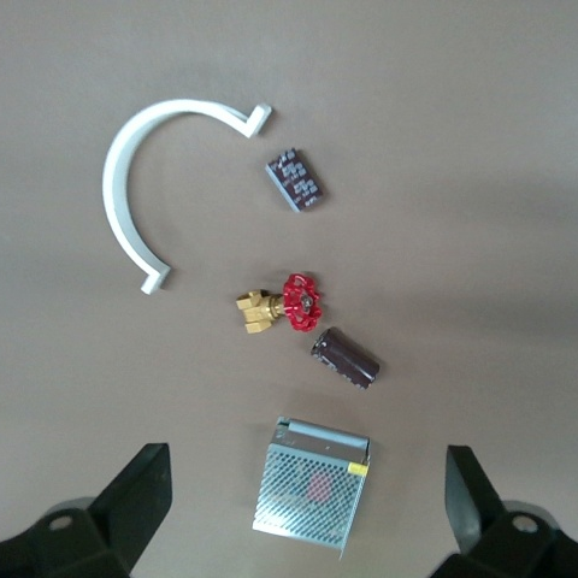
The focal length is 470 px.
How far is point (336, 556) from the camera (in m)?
0.537
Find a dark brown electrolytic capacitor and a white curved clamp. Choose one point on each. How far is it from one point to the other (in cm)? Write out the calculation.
Dark brown electrolytic capacitor: at (335, 348), depth ≈ 43.3 cm
White curved clamp: at (121, 153), depth ≈ 39.9 cm
Offset in the image plane ≈ 25.2 cm
Depth offset = 43.3 - 39.9 = 3.4 cm
Straight-line distance = sqrt(offset in the image plane^2 + depth offset^2) = sqrt(25.2^2 + 3.4^2) = 25.4 cm
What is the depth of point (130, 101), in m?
0.400
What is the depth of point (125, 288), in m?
0.455
